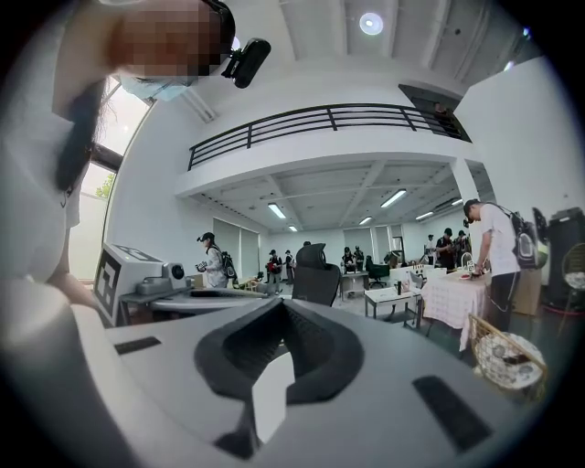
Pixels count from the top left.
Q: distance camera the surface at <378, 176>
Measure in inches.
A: 97.7 in.
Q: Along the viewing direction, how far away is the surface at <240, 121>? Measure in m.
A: 2.328 m.
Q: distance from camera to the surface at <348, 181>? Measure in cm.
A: 270.4 cm.
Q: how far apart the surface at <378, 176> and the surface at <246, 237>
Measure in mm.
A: 4207 mm.
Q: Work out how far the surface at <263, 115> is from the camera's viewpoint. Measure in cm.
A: 220.7 cm.
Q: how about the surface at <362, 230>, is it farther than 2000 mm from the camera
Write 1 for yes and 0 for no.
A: 1
